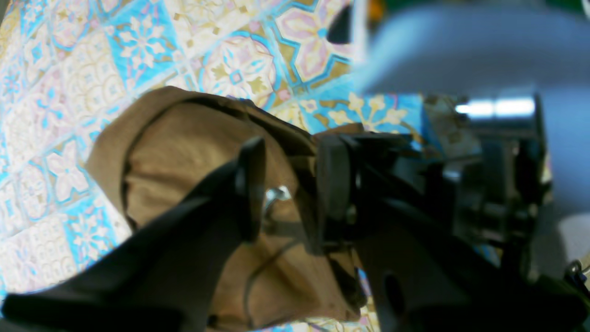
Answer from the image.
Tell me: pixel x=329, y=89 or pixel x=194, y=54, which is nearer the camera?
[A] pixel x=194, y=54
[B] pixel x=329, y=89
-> B
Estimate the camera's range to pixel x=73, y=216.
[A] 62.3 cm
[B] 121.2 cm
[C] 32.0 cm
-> C
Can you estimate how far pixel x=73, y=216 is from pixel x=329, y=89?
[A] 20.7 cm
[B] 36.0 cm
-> B
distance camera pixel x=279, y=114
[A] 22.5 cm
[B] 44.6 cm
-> A
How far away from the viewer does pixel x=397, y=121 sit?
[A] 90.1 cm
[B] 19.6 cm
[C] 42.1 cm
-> B
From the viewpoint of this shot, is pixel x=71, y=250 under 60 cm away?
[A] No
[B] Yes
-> B
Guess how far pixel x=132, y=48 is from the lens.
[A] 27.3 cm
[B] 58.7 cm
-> A
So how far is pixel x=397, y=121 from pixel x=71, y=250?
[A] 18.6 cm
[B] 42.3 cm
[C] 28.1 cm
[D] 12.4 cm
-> B
